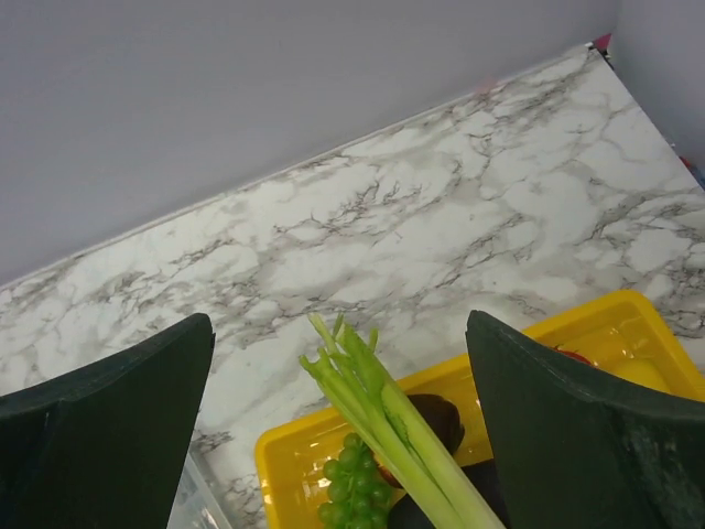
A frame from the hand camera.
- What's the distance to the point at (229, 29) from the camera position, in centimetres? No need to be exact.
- 43 centimetres
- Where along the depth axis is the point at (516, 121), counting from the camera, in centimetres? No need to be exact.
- 53 centimetres
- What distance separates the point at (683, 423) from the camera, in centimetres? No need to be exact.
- 5 centimetres
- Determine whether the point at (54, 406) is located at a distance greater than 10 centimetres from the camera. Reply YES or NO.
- NO
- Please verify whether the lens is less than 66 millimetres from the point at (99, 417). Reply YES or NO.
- NO
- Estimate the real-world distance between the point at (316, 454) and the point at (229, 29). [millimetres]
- 438 millimetres
